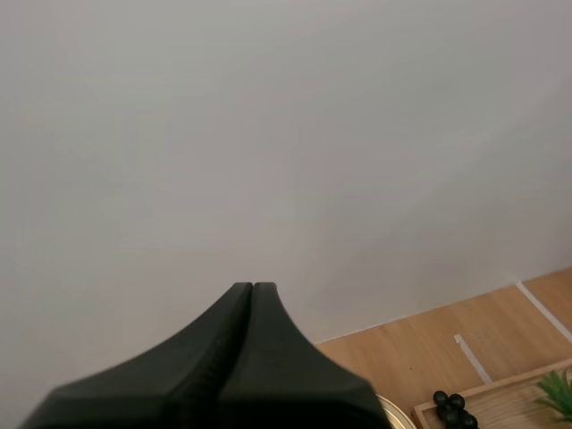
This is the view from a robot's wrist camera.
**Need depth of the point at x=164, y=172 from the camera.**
Somewhere near 34 centimetres.

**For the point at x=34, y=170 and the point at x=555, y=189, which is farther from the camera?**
The point at x=555, y=189 sits farther back.

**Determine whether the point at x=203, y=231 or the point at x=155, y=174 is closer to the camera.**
the point at x=155, y=174

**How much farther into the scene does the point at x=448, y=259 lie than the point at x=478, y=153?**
The point at x=448, y=259 sits 12 centimetres further back.

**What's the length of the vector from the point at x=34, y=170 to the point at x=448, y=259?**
Close to 55 centimetres.

